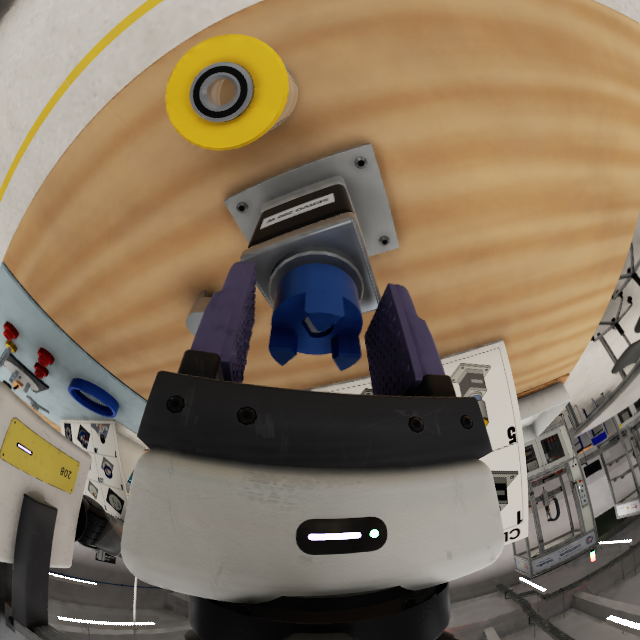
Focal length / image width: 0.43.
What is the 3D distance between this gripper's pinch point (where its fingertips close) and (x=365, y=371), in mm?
237

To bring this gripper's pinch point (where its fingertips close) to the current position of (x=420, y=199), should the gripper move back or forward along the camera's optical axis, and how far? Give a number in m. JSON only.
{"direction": "forward", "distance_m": 0.057}

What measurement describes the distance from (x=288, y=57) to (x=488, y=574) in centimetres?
660.5

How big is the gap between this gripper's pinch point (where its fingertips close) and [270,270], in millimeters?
28

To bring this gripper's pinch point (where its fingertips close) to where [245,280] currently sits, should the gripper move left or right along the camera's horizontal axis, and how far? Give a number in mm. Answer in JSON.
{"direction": "left", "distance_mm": 28}

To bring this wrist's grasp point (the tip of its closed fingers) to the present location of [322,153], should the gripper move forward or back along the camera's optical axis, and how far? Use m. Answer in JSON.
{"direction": "forward", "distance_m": 0.033}

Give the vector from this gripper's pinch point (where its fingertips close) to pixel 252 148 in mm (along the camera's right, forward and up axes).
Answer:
(-45, 28, 110)

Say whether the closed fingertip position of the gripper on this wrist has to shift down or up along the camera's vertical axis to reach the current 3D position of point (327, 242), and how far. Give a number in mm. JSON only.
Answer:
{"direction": "up", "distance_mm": 27}

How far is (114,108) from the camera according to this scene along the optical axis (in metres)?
0.118

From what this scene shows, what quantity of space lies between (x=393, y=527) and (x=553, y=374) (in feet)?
1.882

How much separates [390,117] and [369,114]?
14 millimetres

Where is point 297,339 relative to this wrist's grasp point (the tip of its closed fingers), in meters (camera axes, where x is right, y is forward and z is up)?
(-0.008, -0.010, -0.017)

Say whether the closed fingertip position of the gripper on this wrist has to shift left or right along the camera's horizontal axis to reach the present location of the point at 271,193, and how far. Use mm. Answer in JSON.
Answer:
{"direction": "left", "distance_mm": 33}

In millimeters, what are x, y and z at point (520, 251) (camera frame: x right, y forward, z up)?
(199, 215, 68)

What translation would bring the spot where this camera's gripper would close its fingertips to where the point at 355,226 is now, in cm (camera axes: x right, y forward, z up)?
(1.7, -1.5, 3.4)

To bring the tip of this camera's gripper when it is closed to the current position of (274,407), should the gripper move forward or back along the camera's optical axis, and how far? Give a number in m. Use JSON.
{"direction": "back", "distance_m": 0.068}

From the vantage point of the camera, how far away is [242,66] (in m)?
0.074

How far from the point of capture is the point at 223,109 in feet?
0.278

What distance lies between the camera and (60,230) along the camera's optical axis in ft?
0.594

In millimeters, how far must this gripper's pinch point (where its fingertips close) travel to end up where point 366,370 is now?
235
